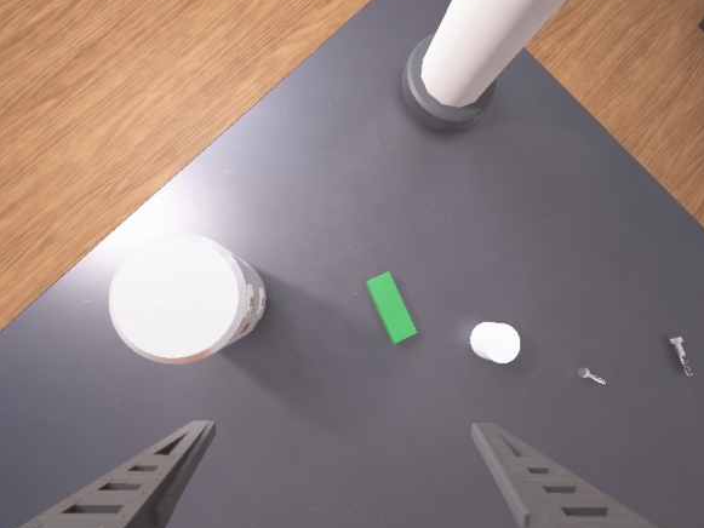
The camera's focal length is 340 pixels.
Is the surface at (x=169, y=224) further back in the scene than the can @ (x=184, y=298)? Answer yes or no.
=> yes
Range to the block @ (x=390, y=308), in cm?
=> ~30.5 cm
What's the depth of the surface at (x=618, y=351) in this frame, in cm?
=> ~34.5 cm
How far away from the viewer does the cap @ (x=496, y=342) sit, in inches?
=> ~11.9 in
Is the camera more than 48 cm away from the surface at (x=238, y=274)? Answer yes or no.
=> no
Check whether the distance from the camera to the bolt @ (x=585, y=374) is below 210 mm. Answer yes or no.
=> no
